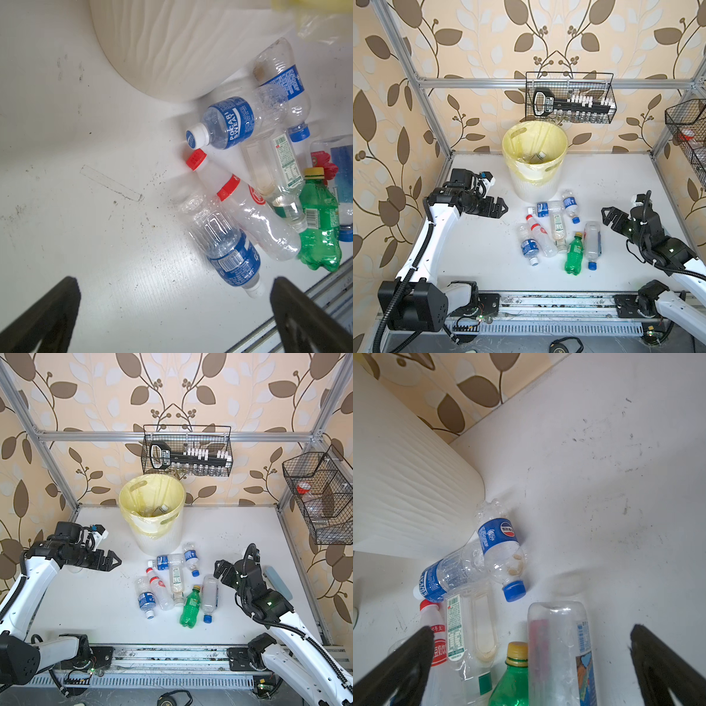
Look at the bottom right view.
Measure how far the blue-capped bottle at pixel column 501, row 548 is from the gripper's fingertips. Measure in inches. That's about 7.8 inches.
